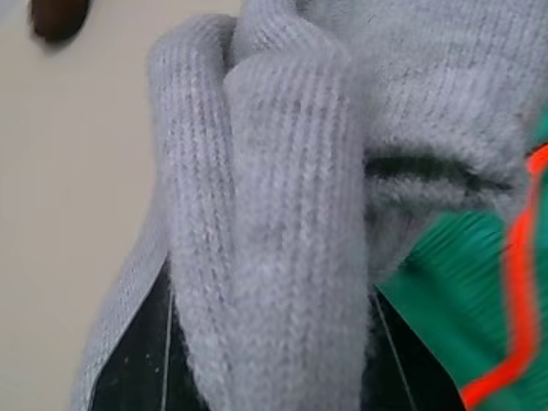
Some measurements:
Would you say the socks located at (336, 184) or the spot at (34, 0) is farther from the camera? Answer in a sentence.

Between the socks located at (336, 184) and the spot at (34, 0), the greater distance from the camera belongs to the spot at (34, 0).

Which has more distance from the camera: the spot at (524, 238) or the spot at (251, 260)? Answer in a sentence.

For the spot at (251, 260) versus the spot at (524, 238), the deeper object is the spot at (524, 238).

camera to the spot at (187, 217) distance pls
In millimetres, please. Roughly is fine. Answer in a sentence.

Measured from the camera, the spot at (187, 217) is 66 millimeters away.

